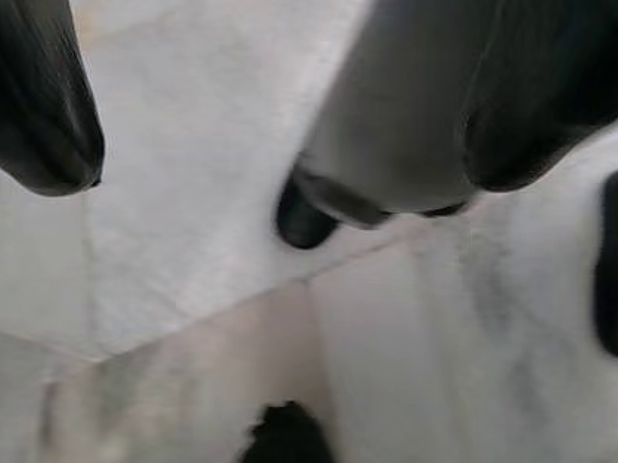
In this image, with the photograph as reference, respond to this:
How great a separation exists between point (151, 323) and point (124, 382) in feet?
0.202

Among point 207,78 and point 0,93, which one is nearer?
point 0,93

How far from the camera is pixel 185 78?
23.00 inches

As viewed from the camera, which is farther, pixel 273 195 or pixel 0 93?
pixel 273 195

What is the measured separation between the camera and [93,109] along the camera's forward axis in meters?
0.093

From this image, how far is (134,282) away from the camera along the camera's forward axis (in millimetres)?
566

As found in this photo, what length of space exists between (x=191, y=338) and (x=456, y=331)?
259mm

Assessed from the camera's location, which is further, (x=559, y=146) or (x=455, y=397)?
(x=455, y=397)

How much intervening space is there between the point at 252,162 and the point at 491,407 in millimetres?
332

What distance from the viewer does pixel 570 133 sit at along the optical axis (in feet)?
0.262

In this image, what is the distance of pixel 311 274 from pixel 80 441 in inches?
10.77

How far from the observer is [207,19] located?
59.1cm

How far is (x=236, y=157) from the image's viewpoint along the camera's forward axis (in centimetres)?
58.2

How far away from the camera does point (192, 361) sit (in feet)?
1.852

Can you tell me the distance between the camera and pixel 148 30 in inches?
23.06

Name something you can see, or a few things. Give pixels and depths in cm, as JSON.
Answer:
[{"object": "marble floor", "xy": [167, 297], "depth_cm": 56.7}]

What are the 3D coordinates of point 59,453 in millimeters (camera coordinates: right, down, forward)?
(-239, 212, 549)

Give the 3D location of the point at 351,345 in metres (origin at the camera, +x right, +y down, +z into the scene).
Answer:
(0.040, 0.111, 0.577)
